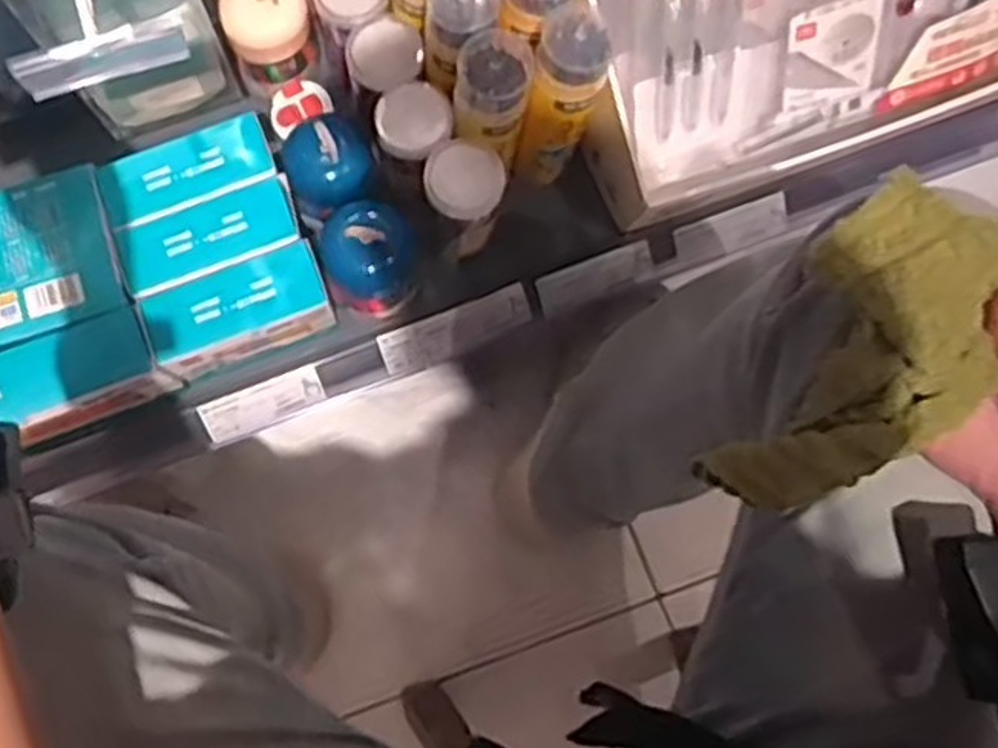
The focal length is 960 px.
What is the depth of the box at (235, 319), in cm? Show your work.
Endpoints: (148, 344), (323, 279)
Real span ≈ 13.2 cm
Span in pixels = √((323 − 148)² + (344 − 279)²) = 187 px
Depth = focal length × real span ÷ span in pixels = 960 × 13.2 ÷ 187 = 67.8 cm
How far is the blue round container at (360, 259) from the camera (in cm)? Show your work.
Endpoints: (372, 199), (372, 318)
Real span ≈ 8.5 cm
Span in pixels = 318 − 199 = 119 px
Depth = focal length × real span ÷ span in pixels = 960 × 8.5 ÷ 119 = 68.6 cm
